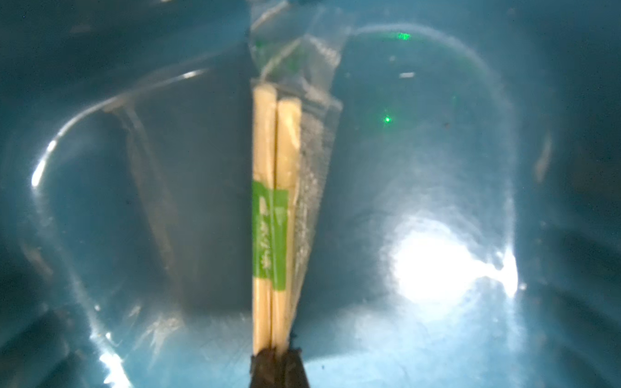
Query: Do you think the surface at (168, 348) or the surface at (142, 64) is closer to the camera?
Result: surface at (142, 64)
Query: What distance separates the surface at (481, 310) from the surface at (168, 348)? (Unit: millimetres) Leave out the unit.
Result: 95
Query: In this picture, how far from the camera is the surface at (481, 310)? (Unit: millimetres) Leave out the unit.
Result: 89
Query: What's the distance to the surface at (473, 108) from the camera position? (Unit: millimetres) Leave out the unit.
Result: 71
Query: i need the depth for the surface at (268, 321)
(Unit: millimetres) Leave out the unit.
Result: 87
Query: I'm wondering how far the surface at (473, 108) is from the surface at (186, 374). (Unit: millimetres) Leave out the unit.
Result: 111
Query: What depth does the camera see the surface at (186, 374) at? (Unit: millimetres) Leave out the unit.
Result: 99
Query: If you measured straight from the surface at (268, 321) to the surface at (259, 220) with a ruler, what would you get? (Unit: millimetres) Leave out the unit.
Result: 29
